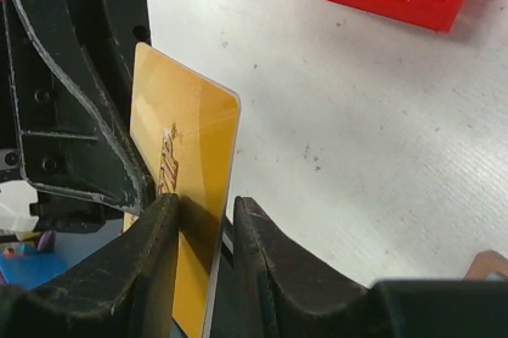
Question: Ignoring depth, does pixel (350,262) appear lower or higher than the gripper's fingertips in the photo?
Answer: lower

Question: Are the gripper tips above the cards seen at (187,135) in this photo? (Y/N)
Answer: N

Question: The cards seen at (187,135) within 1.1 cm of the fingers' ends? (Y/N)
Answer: N

